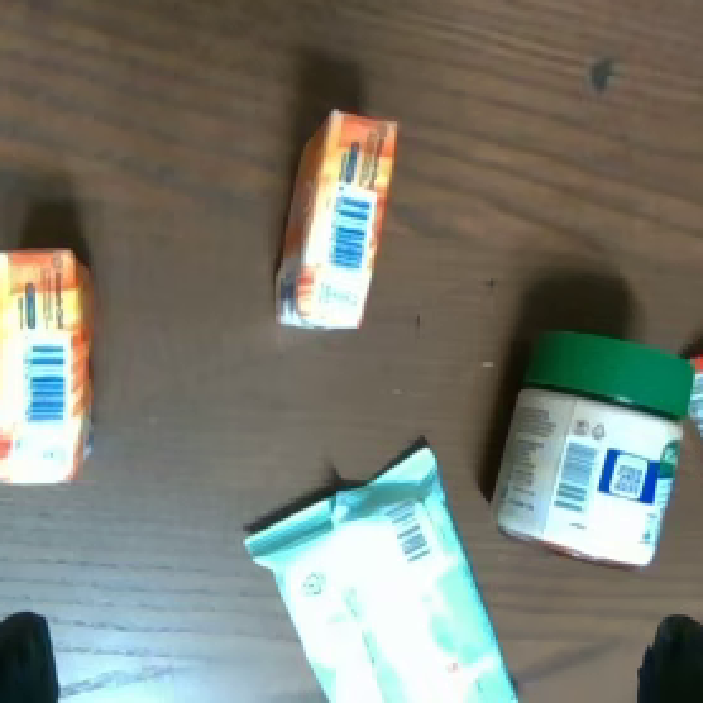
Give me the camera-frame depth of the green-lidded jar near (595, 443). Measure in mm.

307 millimetres

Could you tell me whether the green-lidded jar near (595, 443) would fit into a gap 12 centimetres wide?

yep

